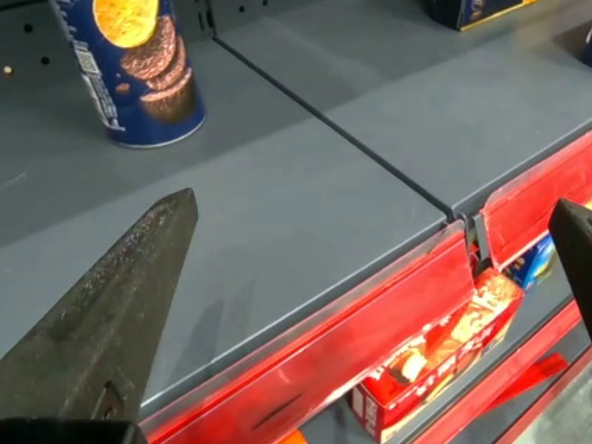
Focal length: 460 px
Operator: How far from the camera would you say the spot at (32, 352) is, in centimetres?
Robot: 7.8 centimetres
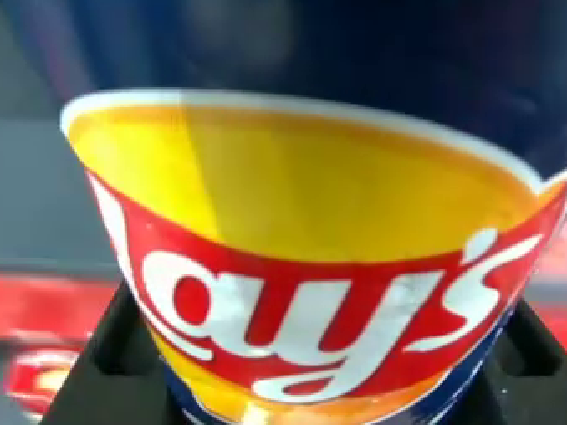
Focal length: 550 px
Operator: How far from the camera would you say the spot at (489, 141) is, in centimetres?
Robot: 4.2 centimetres
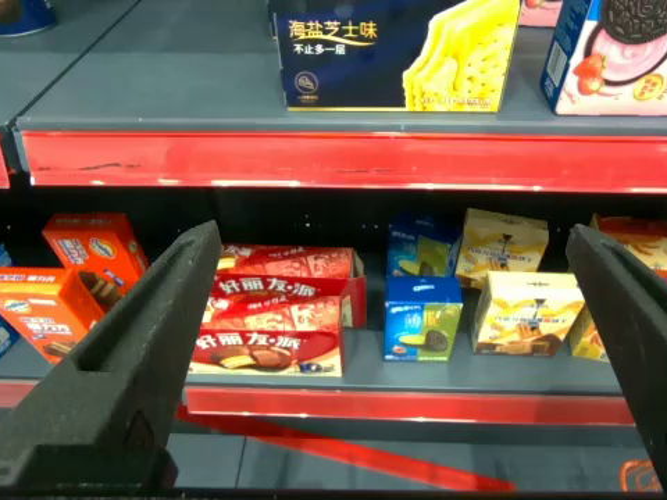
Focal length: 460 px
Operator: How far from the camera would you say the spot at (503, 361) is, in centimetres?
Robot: 57.5 centimetres
